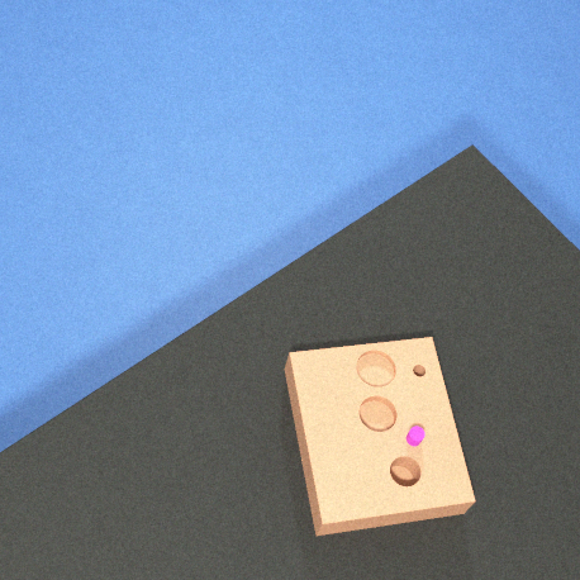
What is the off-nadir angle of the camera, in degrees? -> 30°
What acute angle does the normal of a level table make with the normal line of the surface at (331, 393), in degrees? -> 0°
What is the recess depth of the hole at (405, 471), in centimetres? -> 2.5 centimeters
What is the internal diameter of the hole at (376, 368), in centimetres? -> 3.5 centimeters
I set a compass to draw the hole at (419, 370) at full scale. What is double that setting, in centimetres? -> 1.1 centimeters
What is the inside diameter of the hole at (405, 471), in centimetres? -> 2.7 centimeters
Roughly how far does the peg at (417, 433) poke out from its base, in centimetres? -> 1.3 centimeters
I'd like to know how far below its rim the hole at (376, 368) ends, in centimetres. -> 0.7 centimeters
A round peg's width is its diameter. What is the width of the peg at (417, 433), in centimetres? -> 1.3 centimeters
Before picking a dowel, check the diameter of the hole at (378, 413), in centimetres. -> 3.3 centimeters
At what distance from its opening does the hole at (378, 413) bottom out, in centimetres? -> 1.2 centimeters
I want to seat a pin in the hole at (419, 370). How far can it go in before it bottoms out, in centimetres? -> 1.6 centimeters
